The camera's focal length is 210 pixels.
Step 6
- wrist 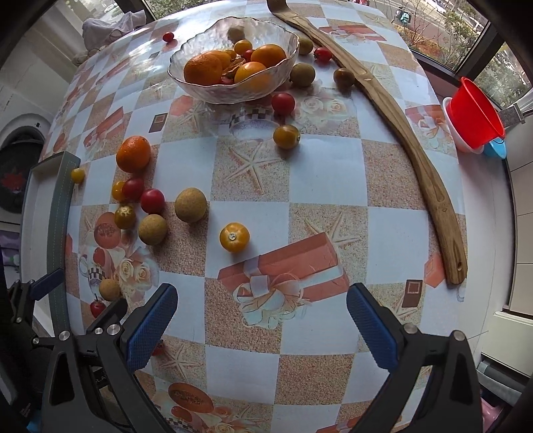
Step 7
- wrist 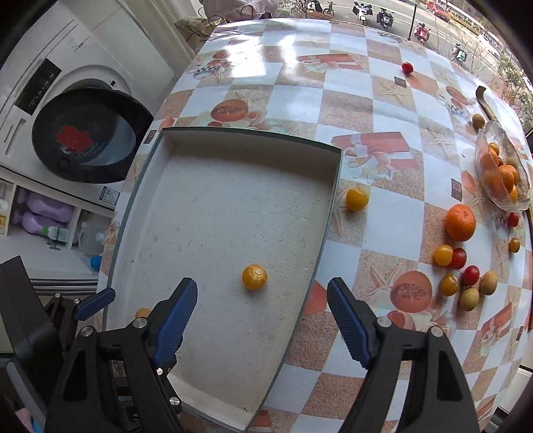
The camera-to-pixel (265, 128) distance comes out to 21.7 cm.
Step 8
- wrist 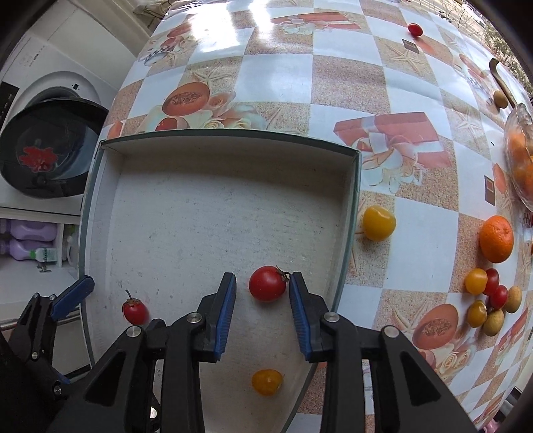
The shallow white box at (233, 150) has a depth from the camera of 12.8 cm.
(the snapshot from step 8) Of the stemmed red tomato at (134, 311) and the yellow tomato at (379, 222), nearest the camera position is the yellow tomato.
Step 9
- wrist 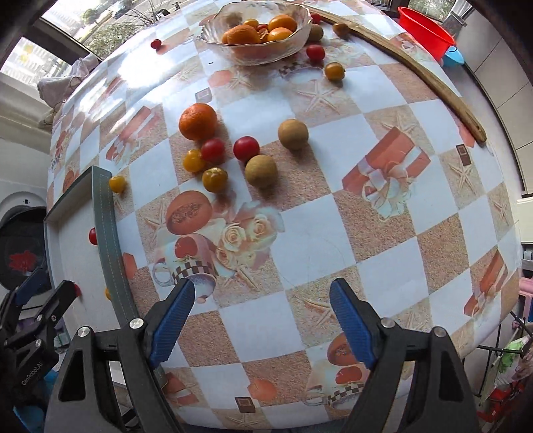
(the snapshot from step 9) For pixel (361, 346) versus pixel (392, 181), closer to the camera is pixel (361, 346).
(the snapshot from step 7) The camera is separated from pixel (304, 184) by 19.2 cm.
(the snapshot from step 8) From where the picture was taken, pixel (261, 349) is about 12.7 cm away.
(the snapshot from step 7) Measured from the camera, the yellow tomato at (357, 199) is 16.4 cm away.
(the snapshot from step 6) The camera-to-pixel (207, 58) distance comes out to 12.5 cm.
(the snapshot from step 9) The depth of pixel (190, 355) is 18.2 cm.
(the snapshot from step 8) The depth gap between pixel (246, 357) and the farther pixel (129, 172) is 3.2 cm.
